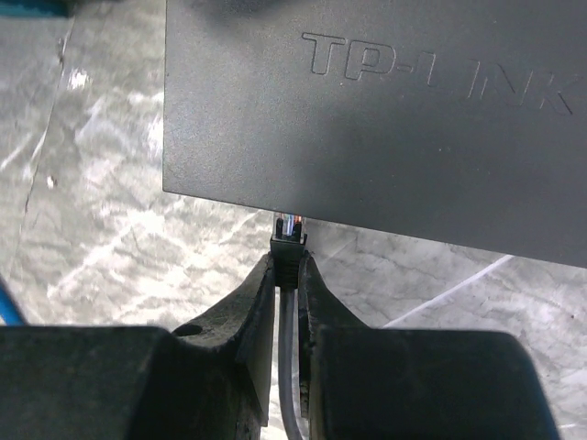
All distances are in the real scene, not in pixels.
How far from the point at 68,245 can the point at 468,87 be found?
173mm

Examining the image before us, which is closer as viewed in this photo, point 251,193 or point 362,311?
point 251,193

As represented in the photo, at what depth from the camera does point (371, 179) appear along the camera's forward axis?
0.362ft

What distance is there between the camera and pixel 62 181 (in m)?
0.15

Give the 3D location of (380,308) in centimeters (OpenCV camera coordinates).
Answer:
(3.5, 3.9, 15.6)

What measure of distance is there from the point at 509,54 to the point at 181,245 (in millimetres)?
136

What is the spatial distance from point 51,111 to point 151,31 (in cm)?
5.4

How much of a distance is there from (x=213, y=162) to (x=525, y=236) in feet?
0.33

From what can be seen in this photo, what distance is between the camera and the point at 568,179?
0.10 m

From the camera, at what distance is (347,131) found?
0.11m

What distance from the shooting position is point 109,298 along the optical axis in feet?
0.56

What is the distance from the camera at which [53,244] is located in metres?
0.17

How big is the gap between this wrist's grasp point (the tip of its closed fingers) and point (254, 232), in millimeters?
19

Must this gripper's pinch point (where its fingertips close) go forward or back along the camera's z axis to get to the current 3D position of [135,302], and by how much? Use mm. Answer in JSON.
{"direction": "forward", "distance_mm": 21}

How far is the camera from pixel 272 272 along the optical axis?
0.400 ft

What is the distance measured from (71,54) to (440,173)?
0.14m

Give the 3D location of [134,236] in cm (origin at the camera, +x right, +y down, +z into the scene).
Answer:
(-7.3, 0.8, 15.8)

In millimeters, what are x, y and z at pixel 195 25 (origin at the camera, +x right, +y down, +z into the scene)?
(-30, -55, 102)

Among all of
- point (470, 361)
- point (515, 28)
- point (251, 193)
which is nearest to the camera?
point (470, 361)

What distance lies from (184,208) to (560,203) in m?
0.13

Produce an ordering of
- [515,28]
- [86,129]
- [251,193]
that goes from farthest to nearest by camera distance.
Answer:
[86,129]
[251,193]
[515,28]

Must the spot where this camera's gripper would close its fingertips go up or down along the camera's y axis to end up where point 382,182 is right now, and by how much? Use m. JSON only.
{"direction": "up", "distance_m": 0.029}

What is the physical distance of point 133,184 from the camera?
150 mm

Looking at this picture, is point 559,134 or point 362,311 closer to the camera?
point 559,134

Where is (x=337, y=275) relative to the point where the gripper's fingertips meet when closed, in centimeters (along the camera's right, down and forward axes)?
(2.1, 0.6, 0.4)

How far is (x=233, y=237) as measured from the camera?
0.501ft
